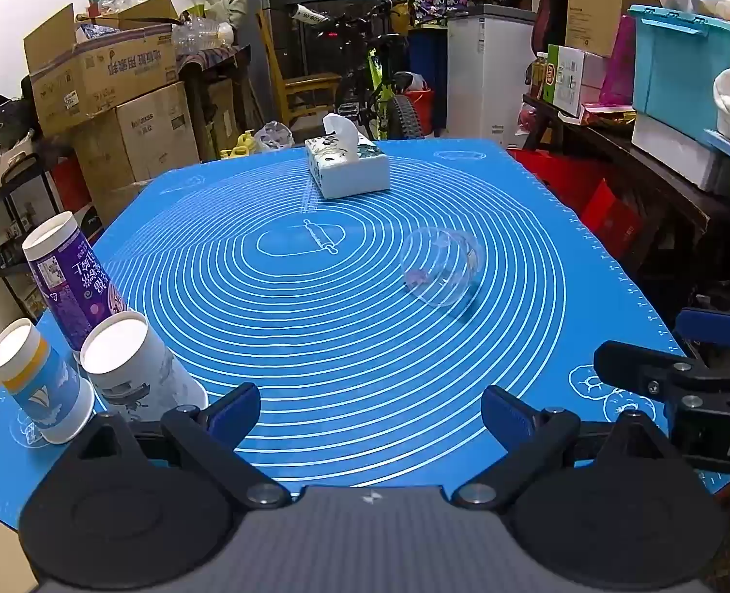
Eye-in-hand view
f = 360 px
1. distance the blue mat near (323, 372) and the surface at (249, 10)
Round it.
Approximately 204 cm
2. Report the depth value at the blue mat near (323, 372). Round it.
Approximately 24 cm
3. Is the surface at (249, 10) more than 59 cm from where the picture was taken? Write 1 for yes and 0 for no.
1
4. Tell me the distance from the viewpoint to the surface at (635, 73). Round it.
Approximately 52 cm
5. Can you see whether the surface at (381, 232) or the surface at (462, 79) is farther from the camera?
The surface at (462, 79)
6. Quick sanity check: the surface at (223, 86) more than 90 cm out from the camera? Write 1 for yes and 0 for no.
1
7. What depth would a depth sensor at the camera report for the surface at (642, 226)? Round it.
Approximately 59 cm
